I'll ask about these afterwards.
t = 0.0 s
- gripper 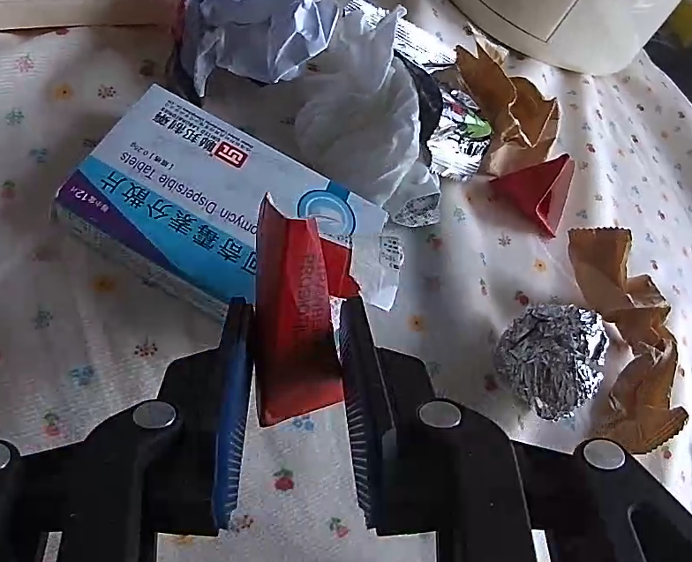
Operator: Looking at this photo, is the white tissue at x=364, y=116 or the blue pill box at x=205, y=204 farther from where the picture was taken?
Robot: The white tissue.
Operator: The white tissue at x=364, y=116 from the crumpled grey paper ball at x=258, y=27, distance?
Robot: 5.5 cm.
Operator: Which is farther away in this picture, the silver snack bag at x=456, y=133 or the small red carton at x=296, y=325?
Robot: The silver snack bag.
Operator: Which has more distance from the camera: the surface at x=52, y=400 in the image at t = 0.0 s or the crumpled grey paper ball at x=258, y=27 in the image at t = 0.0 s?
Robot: The crumpled grey paper ball at x=258, y=27 in the image at t = 0.0 s.
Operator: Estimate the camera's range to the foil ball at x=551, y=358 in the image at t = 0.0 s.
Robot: 19.9 cm.
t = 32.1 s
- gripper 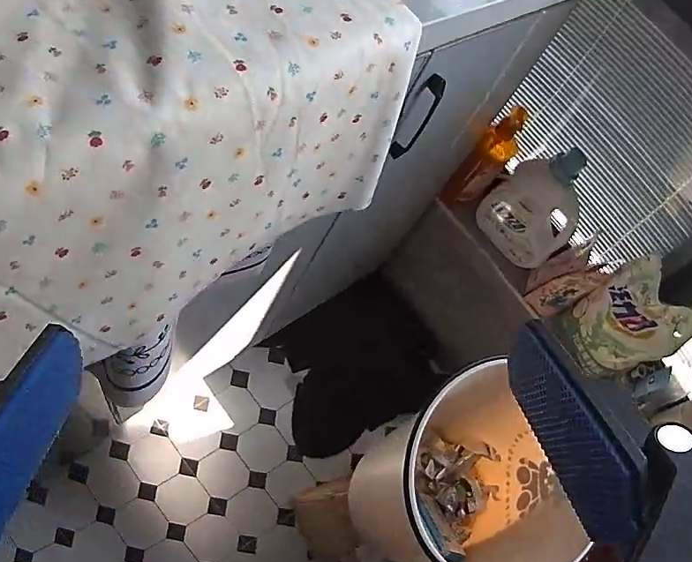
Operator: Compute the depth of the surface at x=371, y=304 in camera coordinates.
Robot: 129.1 cm.
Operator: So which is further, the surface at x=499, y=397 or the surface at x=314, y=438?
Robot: The surface at x=314, y=438.
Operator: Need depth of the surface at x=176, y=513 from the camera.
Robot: 98.7 cm.
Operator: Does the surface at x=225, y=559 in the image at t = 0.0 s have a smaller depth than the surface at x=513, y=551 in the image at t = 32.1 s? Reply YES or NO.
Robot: YES.
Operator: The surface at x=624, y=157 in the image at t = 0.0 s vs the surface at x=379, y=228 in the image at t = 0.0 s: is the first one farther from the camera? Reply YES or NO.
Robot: YES.
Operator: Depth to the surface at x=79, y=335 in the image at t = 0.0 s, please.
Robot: 16.2 cm.
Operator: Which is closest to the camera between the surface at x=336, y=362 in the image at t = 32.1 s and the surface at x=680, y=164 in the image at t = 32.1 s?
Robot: The surface at x=680, y=164 in the image at t = 32.1 s.
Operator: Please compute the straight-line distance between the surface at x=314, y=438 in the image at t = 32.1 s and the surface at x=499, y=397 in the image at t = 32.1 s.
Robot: 61.5 cm.
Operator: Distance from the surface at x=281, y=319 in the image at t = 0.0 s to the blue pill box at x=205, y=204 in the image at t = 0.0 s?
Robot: 7.9 cm.
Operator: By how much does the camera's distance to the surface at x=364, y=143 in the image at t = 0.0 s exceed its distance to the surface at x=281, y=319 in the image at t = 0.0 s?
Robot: 9.6 cm.
